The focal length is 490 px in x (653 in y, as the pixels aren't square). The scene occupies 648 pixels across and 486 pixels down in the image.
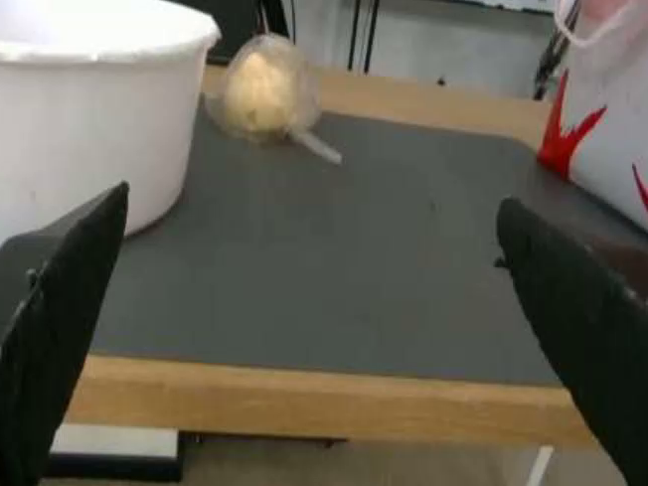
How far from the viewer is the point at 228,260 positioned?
0.29 metres

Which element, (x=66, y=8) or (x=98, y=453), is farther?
(x=98, y=453)

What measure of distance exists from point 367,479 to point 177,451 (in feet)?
1.63

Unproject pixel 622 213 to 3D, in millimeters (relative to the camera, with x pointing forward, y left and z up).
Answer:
(475, -274, 21)

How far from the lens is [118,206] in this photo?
11.8 centimetres

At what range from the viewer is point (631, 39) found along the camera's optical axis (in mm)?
417

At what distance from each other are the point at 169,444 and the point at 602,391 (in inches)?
47.38

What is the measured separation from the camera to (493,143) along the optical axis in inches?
24.63

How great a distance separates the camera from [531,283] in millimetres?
123

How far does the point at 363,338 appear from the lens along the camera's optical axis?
261mm

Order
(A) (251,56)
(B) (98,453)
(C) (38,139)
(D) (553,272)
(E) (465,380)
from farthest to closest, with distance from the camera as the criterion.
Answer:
(B) (98,453)
(A) (251,56)
(E) (465,380)
(C) (38,139)
(D) (553,272)

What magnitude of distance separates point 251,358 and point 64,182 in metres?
0.12

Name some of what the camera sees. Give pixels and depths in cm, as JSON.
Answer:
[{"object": "bowl", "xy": [16, 121], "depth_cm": 20.8}]

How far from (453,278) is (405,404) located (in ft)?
0.36

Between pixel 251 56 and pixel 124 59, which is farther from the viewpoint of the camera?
pixel 251 56

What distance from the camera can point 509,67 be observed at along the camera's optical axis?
140.60 inches

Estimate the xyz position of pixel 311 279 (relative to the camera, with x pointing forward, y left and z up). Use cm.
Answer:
(29.5, 0.8, -1.6)

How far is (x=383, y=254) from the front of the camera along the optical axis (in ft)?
1.10
